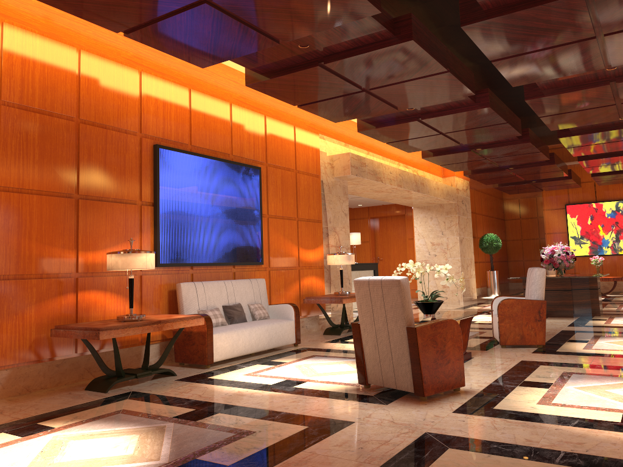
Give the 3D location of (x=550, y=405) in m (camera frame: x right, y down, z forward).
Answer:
(1.74, 1.41, 3.92)

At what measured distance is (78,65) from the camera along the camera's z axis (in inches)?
224

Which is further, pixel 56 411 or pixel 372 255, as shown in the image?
pixel 372 255

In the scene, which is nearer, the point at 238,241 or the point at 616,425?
the point at 616,425

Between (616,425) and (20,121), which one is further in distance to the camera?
(20,121)

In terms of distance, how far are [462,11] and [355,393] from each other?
3.64 metres

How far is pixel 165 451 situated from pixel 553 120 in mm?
7818

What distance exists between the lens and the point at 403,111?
323 inches

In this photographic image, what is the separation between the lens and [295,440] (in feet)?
10.9

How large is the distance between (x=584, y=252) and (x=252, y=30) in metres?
15.8

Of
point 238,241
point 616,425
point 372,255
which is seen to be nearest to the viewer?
point 616,425

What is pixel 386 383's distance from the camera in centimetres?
443

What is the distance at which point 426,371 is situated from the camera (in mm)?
4143

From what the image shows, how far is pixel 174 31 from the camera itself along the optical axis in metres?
5.01

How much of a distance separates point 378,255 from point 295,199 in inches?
382

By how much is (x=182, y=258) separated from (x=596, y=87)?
19.0ft

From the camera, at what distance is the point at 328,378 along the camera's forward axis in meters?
5.14

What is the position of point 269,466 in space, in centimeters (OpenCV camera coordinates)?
(-23, 137, 289)

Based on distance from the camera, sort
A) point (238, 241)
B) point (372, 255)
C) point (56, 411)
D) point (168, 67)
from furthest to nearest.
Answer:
point (372, 255) > point (238, 241) > point (168, 67) > point (56, 411)

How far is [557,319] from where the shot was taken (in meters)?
9.56

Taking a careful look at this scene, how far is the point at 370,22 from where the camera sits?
5164 mm

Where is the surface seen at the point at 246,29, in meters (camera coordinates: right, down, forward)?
(-0.61, -1.70, 5.01)

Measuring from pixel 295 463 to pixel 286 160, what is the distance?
6.24 metres
